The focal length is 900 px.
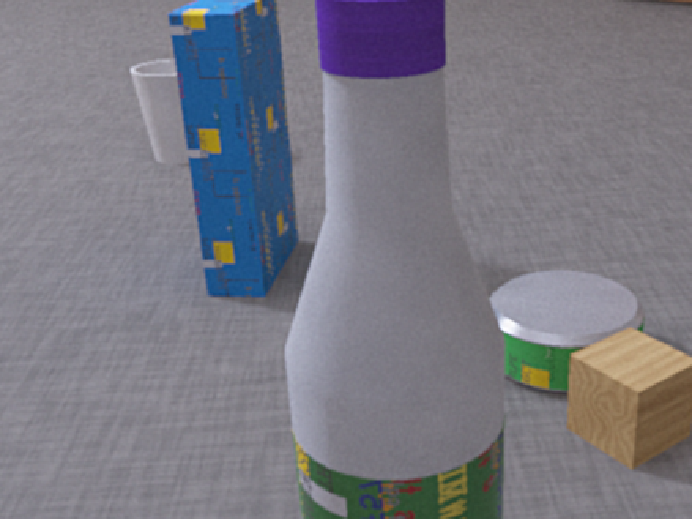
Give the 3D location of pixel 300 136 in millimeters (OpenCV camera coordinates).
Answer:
(-45, -123, 912)

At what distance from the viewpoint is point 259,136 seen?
56.7 cm

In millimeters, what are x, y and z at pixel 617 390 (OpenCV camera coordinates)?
(122, 59, 396)

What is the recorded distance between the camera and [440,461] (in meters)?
0.229

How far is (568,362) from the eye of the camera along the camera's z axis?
449mm

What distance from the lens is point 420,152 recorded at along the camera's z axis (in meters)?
0.211

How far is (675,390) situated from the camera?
401 mm

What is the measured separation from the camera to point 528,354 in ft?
1.499

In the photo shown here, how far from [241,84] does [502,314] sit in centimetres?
20.1

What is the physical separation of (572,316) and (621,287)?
45 mm

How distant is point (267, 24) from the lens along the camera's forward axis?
22.74 inches

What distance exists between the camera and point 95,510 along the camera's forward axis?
40.9 cm

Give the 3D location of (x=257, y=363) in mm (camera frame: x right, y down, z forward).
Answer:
(-49, 58, 513)

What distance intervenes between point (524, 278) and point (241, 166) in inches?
7.14

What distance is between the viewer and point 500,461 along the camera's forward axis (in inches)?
9.80

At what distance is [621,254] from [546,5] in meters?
1.074
